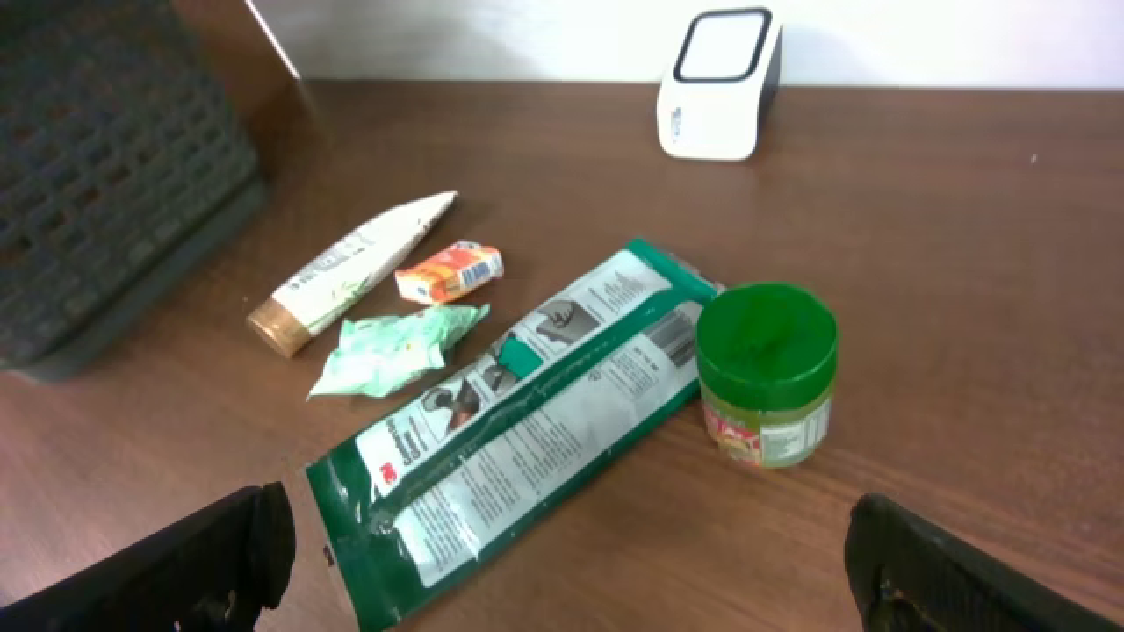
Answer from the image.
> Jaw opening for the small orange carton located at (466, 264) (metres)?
0.040 m
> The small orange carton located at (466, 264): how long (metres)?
0.084 m
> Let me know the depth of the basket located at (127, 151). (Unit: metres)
0.561 m
